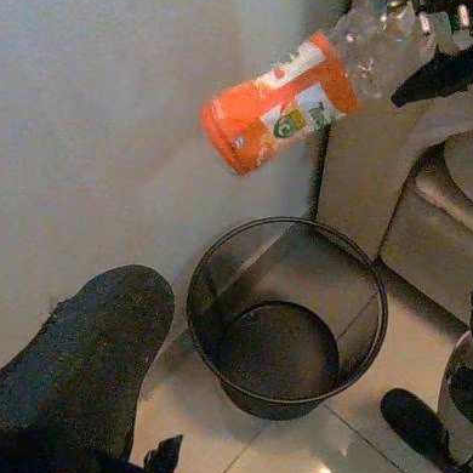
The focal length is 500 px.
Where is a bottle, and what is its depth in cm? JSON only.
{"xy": [349, 66], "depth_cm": 30.1}
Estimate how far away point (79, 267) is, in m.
0.48
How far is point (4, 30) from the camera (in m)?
0.29
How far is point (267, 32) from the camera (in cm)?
49.6
